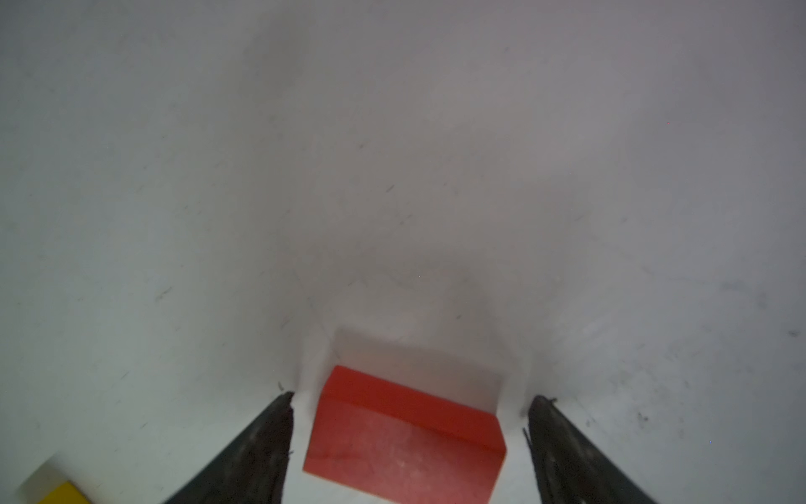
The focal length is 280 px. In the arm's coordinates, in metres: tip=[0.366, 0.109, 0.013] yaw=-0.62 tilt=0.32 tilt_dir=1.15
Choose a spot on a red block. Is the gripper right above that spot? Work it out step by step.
Red block: at (404, 445)
Where the gripper would land: (417, 414)
Error right in the image ≈ -0.003 m
Error up in the image ≈ -0.004 m
Image right, in the arm's axes = (cos(yaw), sin(yaw)) = (cos(-0.62), sin(-0.62)) = (0.814, -0.581)
Image up, in the arm's axes = (-sin(yaw), cos(yaw)) = (0.581, 0.814)
Move = error right × image right + error up × image up = -0.003 × (0.814, -0.581) + (-0.004) × (0.581, 0.814) = (-0.005, -0.002) m
Goal = tip + move = (0.366, 0.109) + (-0.005, -0.002) = (0.361, 0.107) m
Length of the move = √((-0.005)² + (-0.002)²) = 0.005 m
Lined up (within 0.02 m)? 0.005 < 0.02, so yes
